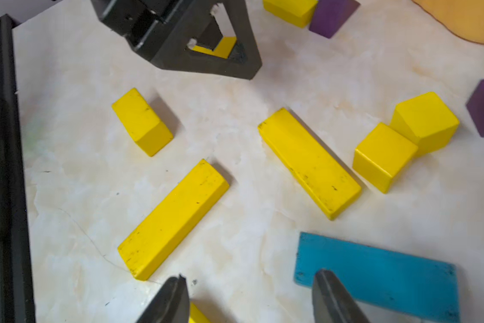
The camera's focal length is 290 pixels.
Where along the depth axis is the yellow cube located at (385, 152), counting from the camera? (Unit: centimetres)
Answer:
19.5 cm
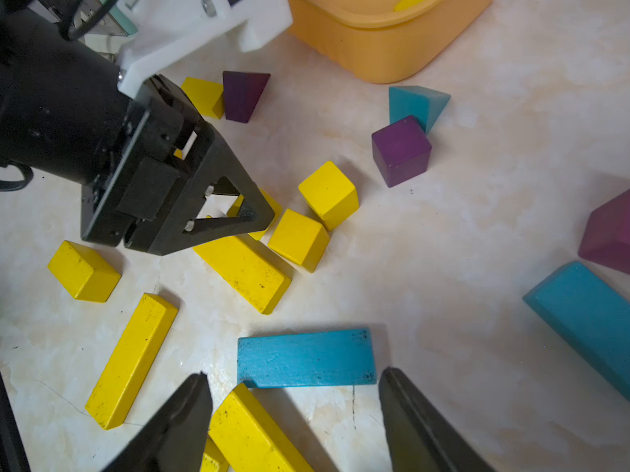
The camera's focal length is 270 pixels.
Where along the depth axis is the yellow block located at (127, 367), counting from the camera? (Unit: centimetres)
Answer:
21.0 cm
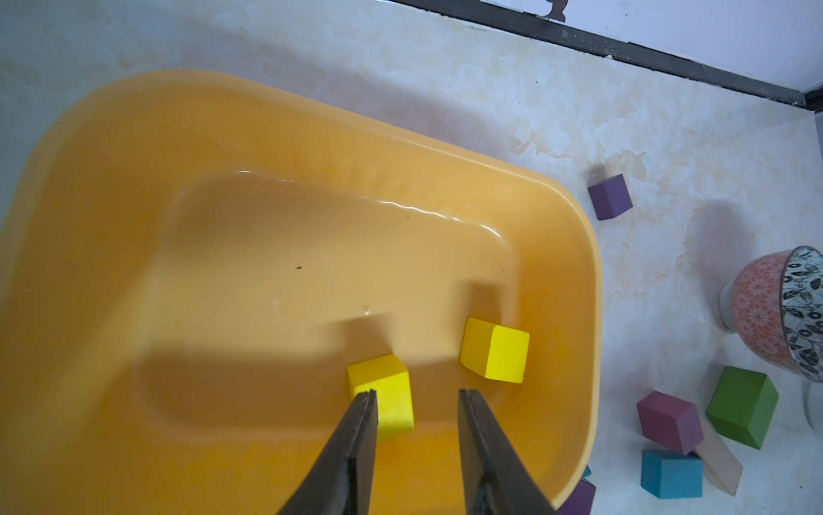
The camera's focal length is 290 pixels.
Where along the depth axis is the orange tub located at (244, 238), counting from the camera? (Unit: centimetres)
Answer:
15.9 cm
